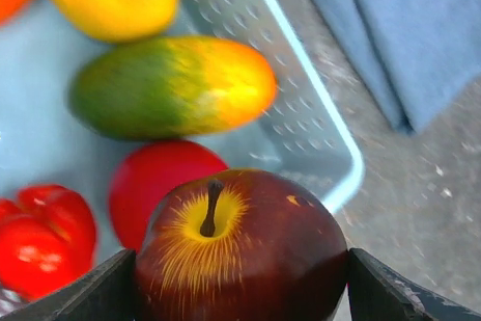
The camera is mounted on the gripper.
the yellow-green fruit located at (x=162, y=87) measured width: 53 millimetres.
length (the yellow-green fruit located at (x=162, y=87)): 115 millimetres.
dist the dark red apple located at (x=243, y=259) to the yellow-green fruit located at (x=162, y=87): 130 millimetres.
